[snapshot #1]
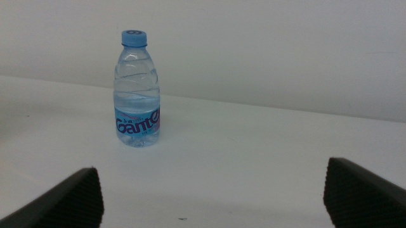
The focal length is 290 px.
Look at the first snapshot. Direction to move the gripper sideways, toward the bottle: left.
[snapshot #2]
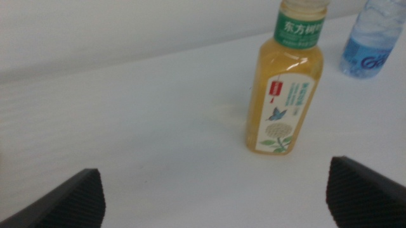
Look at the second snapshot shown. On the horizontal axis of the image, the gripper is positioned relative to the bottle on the left.
